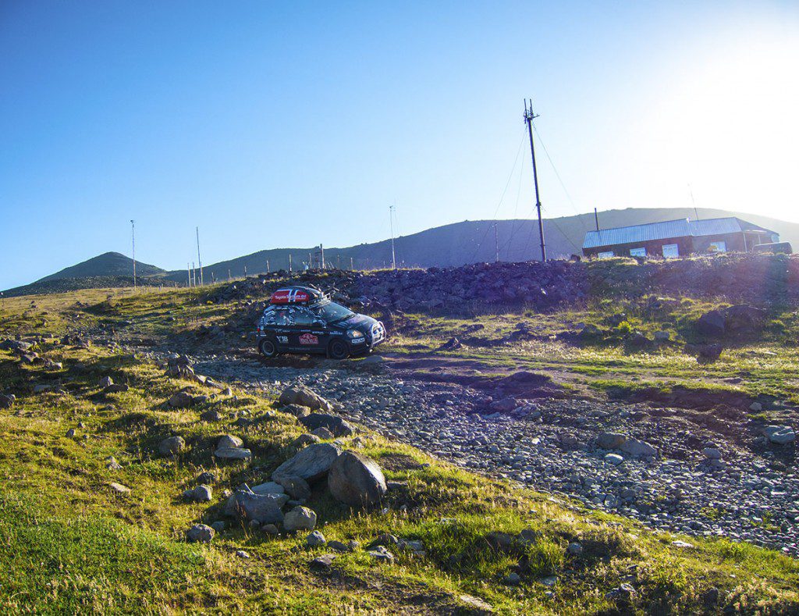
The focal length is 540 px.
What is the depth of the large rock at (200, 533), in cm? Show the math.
Edge pixels: (185, 532), (215, 534)
True span ≈ 33.8 cm
Span in pixels = √((215 − 185)² + (534 − 532)²) = 30 px
Depth = focal length × true span ÷ span in pixels = 540 × 33.8 ÷ 30 = 608.4 cm
